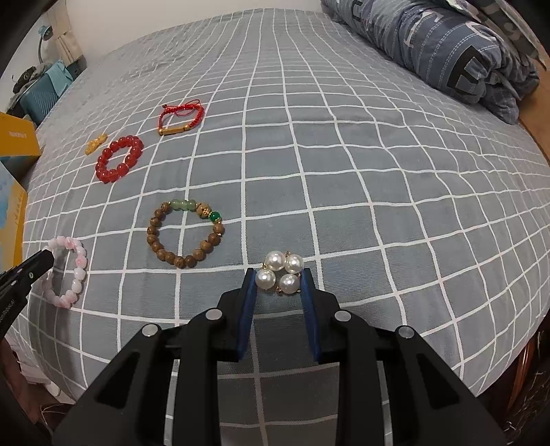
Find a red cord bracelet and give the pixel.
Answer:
(180, 118)

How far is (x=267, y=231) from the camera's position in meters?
0.148

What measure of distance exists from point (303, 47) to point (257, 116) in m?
0.413

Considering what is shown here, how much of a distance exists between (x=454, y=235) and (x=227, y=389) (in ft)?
0.697

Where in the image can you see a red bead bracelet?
(119, 160)

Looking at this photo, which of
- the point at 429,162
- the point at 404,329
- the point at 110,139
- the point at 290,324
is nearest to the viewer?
the point at 404,329

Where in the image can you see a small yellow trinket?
(96, 142)

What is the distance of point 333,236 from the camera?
0.145 meters

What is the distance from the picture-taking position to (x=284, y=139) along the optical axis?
0.640 feet

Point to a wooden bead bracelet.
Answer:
(186, 235)

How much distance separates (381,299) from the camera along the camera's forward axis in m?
0.122

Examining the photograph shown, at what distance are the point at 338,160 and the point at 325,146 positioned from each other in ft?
0.069

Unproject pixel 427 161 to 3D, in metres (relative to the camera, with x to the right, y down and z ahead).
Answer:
(0.159, -0.067, 0.183)

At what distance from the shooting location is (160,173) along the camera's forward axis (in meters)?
0.176

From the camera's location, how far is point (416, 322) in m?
0.112

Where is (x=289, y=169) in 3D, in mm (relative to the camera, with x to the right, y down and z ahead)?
(7, -46, 176)

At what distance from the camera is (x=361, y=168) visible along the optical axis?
177mm

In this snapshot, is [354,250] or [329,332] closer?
[329,332]

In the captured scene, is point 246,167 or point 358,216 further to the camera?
point 246,167

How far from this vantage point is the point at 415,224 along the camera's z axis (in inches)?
5.92

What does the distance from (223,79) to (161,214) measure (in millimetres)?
267
